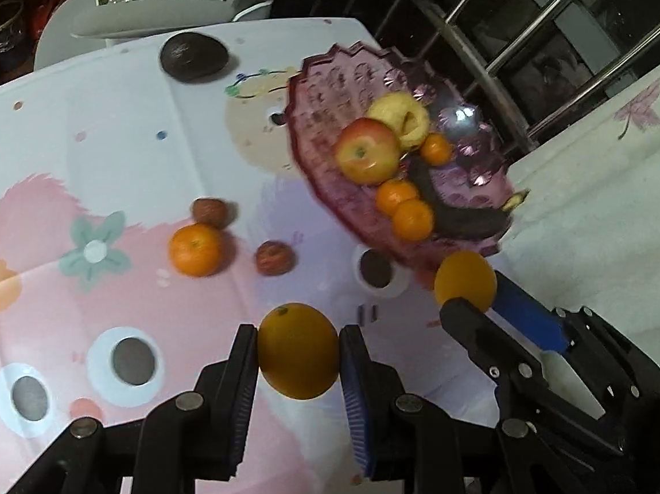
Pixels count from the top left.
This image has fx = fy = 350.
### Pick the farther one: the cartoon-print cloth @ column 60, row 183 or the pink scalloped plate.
pink scalloped plate

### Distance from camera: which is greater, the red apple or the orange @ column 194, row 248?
red apple

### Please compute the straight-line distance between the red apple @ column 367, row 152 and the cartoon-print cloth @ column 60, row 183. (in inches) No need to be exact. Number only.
12

